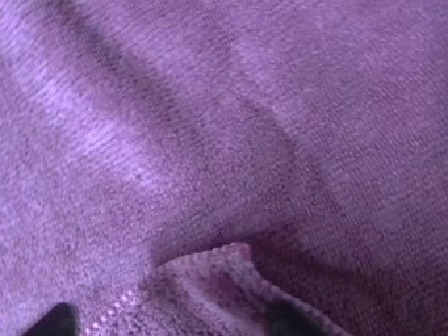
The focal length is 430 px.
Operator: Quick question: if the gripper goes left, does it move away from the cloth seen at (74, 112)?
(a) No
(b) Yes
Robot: a
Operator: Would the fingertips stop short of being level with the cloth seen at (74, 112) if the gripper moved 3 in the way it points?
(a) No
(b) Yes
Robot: a
